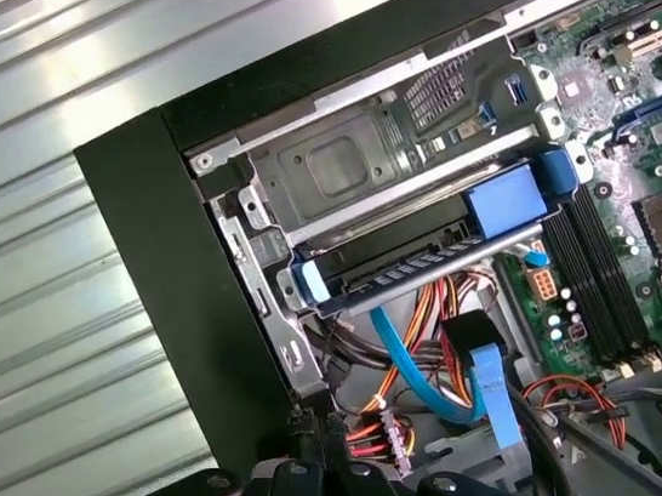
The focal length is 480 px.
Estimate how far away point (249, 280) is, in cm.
17.9
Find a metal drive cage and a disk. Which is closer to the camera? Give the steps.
Metal drive cage: pixel (349, 169), depth ≈ 34.1 cm
Disk: pixel (421, 263), depth ≈ 19.5 cm
Depths: 19.5 < 34.1
Closer to the camera: disk
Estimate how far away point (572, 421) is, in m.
0.298
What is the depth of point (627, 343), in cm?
32.3
